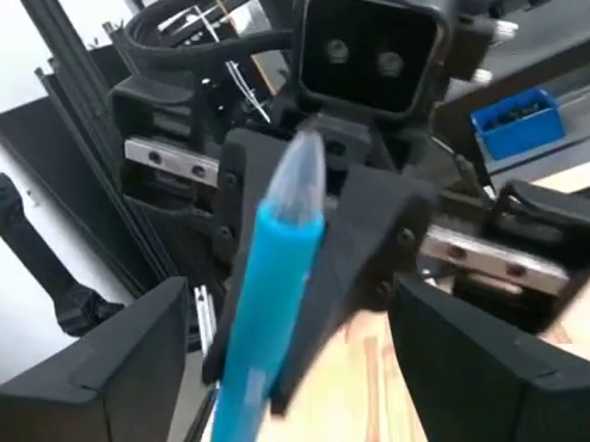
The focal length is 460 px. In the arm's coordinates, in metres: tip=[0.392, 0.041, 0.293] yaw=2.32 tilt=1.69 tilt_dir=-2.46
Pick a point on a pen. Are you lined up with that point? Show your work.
Pen: at (271, 292)
Going straight down, the gripper lands at: (299, 314)
Gap right in the image ≈ -0.002 m
Gap up in the image ≈ -0.012 m (measured parallel to the ground, though from here the point appears above the landing spot)
Image right, in the arm's axes = (cos(yaw), sin(yaw)) = (cos(2.32), sin(2.32)) = (-0.681, 0.732)
Image up, in the arm's axes = (-sin(yaw), cos(yaw)) = (-0.732, -0.681)
Move = gap right · image right + gap up · image up = -0.002 · (-0.681, 0.732) + (-0.012) · (-0.732, -0.681) = (0.010, 0.007) m
New position = tip + move = (0.392, 0.041) + (0.010, 0.007) = (0.402, 0.048) m
Distance to move = √(0.010² + 0.007²) = 0.012 m
Lined up (within 0.02 m)? 0.012 < 0.02, so yes
